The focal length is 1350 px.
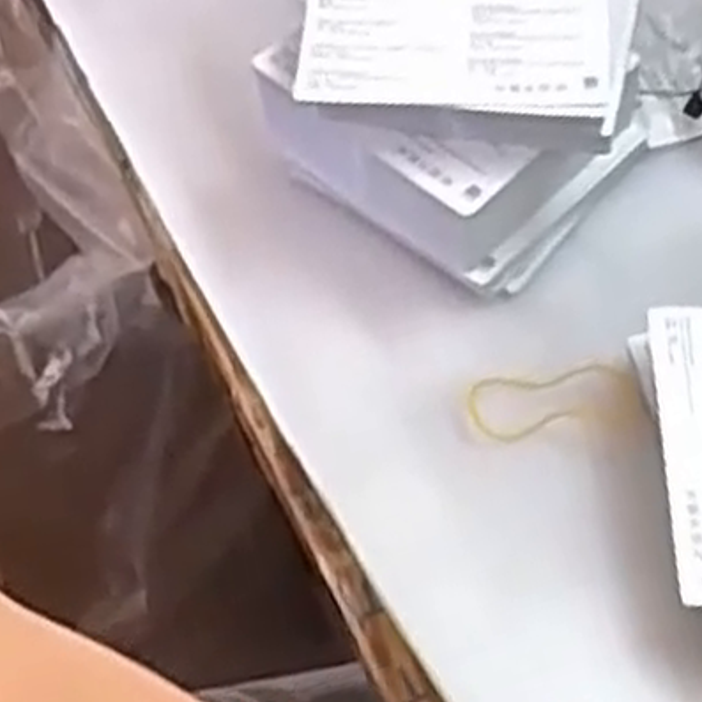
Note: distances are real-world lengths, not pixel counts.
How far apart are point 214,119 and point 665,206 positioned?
6.79 inches

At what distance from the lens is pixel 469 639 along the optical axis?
408 millimetres

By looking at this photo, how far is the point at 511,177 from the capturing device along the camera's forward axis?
0.441 metres

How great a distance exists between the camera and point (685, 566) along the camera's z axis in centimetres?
38.2

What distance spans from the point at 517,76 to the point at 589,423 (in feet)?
0.375

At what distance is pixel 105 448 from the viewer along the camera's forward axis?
0.744 metres

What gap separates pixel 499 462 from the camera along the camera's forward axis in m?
0.438

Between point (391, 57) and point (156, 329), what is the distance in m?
0.302

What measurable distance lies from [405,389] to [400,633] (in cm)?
8.2

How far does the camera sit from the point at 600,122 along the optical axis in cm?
42.5

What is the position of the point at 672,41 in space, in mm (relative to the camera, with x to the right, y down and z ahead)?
(118, -114, 492)

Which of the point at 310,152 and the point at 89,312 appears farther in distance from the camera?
the point at 89,312

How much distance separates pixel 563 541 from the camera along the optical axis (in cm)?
41.8

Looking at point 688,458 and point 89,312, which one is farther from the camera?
point 89,312

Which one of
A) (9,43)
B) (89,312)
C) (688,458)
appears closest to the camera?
(688,458)

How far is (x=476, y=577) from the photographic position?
0.418m

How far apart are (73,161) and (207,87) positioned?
0.292 metres

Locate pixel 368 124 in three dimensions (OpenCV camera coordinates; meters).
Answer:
(0.006, -0.074, 0.449)

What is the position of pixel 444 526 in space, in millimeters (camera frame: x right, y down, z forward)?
(30, 56, 429)

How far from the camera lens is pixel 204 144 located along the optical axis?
1.695 feet

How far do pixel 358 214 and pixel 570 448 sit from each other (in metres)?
0.112

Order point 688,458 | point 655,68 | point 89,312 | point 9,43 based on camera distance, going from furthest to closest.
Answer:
1. point 9,43
2. point 89,312
3. point 655,68
4. point 688,458

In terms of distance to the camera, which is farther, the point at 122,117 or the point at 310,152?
the point at 122,117
